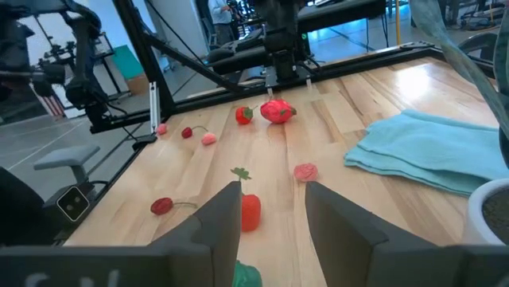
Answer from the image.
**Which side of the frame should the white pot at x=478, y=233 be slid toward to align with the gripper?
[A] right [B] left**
[B]

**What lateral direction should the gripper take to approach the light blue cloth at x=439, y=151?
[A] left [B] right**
[B]

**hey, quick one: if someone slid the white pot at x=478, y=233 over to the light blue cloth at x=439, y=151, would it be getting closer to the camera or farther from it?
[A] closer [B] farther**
[B]

